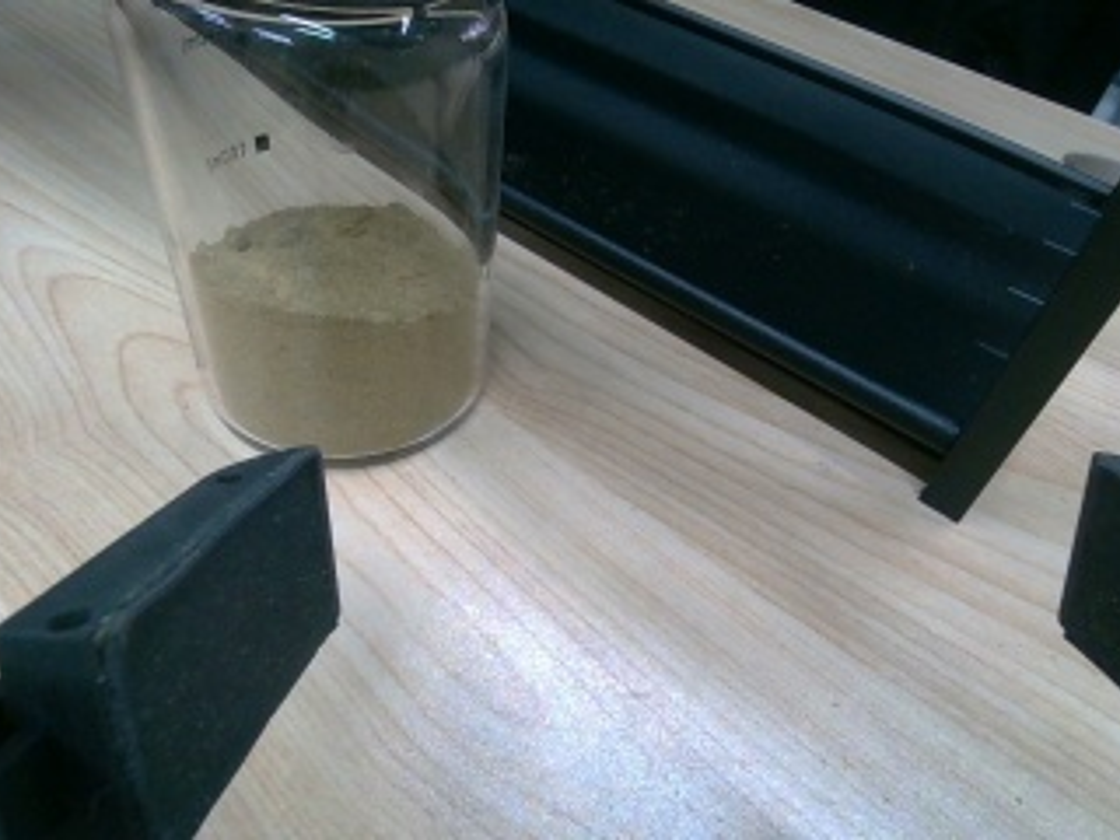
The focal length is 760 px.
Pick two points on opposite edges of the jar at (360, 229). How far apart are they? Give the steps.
Actual span ≈ 5.6 cm
Endpoints: (166, 229), (495, 229)
Span in the image = 495 − 166 = 329 px
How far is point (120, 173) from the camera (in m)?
0.215
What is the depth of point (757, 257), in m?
0.211
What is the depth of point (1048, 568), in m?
0.167
